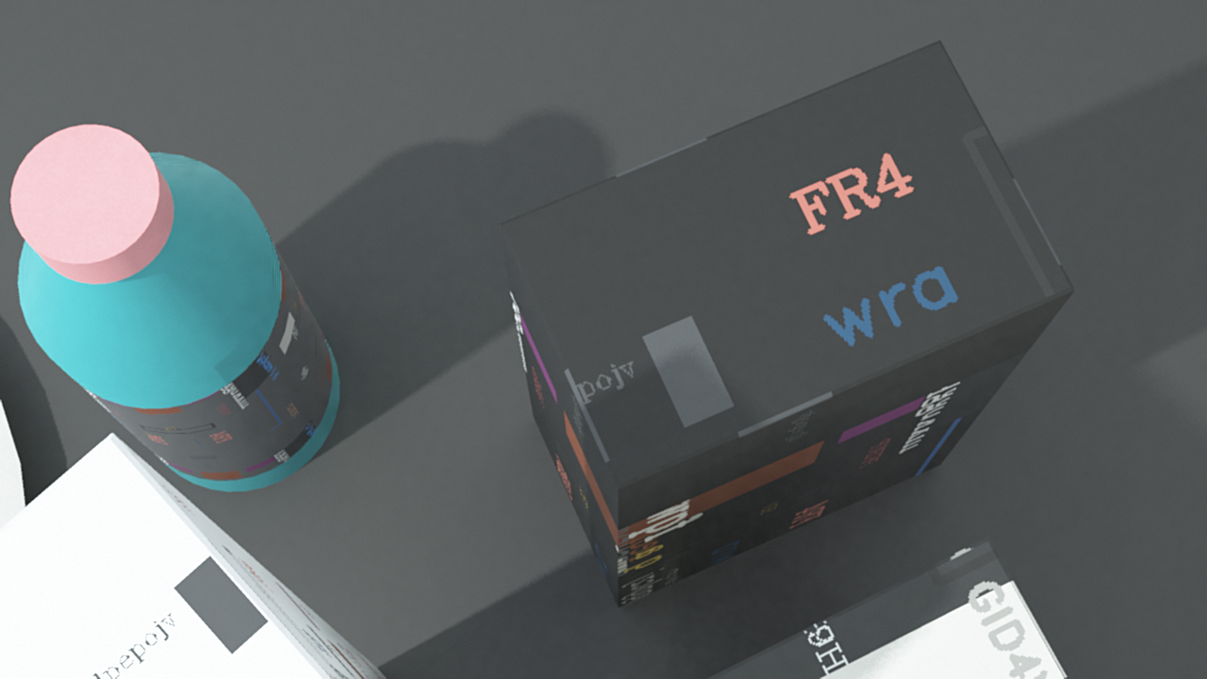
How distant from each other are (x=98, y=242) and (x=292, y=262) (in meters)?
0.169

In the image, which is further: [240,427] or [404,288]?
[404,288]

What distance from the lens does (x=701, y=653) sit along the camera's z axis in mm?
512

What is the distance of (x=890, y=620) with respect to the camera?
357 millimetres

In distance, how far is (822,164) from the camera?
377 mm

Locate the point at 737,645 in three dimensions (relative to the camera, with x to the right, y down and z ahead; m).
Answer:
(0.037, 0.084, 0.512)

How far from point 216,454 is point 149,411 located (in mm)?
47

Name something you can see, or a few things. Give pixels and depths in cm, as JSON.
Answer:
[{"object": "bottle", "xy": [172, 307], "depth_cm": 40.3}]

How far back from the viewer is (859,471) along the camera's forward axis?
1.549 ft

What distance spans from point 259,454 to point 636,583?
10.5 cm

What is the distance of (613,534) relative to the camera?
0.419m

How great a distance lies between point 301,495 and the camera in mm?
525

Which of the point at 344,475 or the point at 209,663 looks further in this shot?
the point at 344,475

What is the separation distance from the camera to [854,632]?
35.7 centimetres

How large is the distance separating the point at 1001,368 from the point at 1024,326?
0.037 m

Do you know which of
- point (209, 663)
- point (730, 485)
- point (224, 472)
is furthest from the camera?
point (224, 472)

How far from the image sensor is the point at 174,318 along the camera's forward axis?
15.95 inches

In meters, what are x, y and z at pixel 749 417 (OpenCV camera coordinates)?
(0.028, 0.015, 0.363)
